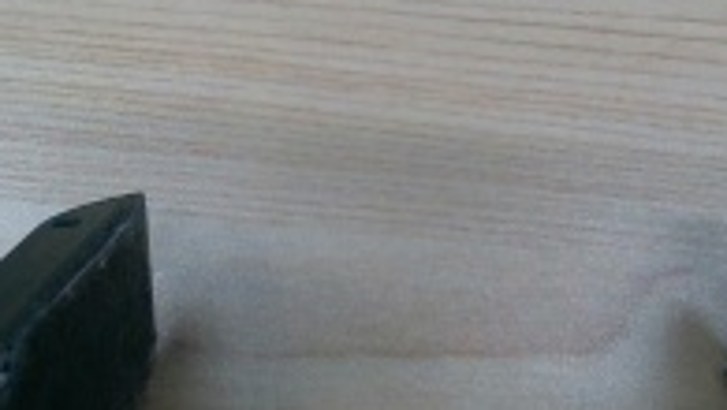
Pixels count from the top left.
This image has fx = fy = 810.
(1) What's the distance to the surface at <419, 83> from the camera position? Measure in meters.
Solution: about 0.128 meters
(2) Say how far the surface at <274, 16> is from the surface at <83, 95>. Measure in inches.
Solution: about 1.3 inches
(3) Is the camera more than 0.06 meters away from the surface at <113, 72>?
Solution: yep
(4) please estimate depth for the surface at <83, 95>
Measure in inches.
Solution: about 5.0 inches
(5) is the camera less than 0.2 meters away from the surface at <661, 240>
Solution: yep
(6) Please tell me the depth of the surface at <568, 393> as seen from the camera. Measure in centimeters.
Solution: about 10.5 centimeters
